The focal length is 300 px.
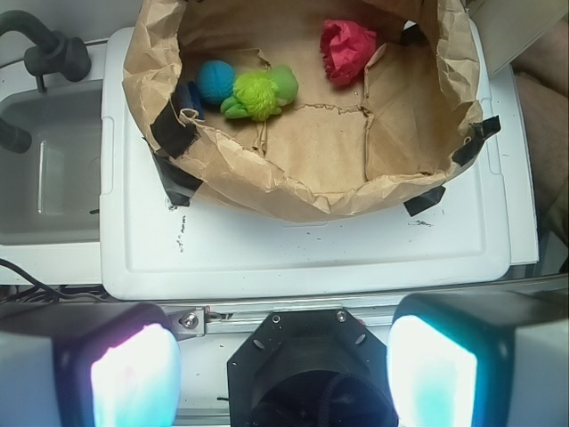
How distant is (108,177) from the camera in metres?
0.298

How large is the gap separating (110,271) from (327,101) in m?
0.281

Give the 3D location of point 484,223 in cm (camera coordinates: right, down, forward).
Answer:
(21.5, 0.6, 28.3)

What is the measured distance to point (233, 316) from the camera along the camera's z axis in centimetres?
28.5

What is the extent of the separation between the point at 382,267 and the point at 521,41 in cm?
25.2

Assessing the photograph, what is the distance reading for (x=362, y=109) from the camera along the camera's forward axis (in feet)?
0.971

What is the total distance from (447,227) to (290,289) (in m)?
0.167

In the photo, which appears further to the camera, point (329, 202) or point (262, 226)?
point (262, 226)

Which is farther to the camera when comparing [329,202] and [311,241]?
[311,241]

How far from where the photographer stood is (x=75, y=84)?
1.047ft

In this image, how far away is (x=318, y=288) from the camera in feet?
0.936

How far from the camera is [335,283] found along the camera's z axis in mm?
285

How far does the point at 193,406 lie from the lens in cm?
27.9

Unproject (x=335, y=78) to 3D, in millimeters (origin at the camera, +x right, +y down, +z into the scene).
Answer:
(63, -137, 284)

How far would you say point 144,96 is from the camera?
0.185 m

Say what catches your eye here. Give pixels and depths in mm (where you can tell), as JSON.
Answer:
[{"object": "white lid", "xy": [304, 249], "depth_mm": 289}, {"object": "bag", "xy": [304, 190]}, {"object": "grey sink", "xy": [44, 177]}, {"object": "red paper", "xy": [345, 50], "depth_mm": 260}]

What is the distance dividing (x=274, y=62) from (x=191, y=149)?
0.180 meters

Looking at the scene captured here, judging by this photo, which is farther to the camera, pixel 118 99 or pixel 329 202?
pixel 118 99
